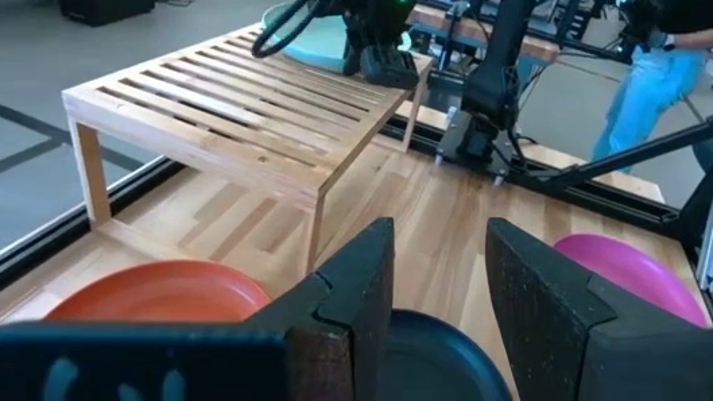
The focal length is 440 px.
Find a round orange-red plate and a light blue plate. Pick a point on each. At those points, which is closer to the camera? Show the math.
Round orange-red plate: pixel (165, 290), depth ≈ 41.8 cm
Light blue plate: pixel (329, 31), depth ≈ 66.3 cm
Comparison: 41.8 < 66.3
Answer: round orange-red plate
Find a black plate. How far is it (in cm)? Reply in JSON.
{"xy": [437, 366], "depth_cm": 42.4}
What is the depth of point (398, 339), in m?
0.43
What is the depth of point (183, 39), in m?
3.16
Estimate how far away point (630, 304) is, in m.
0.07
